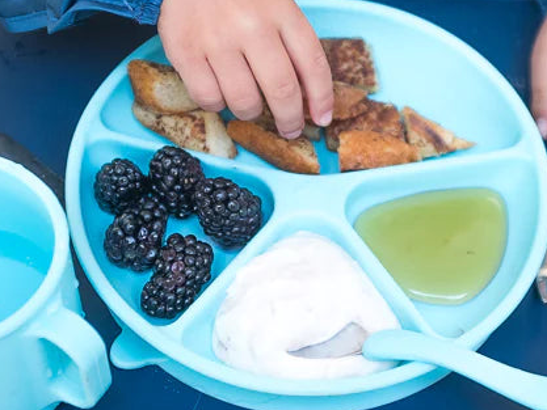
(1) What's the overall length of the blackberry at <177, 277>?
(A) 1.6cm
(B) 0.4cm
(C) 3.4cm
(D) 0.8cm
Solution: C
(2) In the real world, how wide is the blackberry at <177, 277>?
(A) 3.9cm
(B) 2.0cm
Solution: B
(3) Report the depth value at the blackberry at <177, 277>.
(A) 61.9cm
(B) 28.7cm
Solution: A
